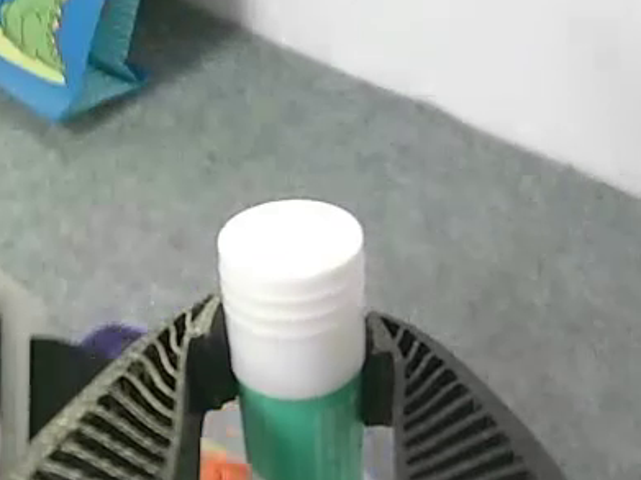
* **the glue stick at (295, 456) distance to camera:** 126 mm
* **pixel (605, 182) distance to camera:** 482 mm
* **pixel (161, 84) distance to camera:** 608 mm
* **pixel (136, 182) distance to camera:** 540 mm
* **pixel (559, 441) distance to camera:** 380 mm
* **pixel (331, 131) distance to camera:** 552 mm
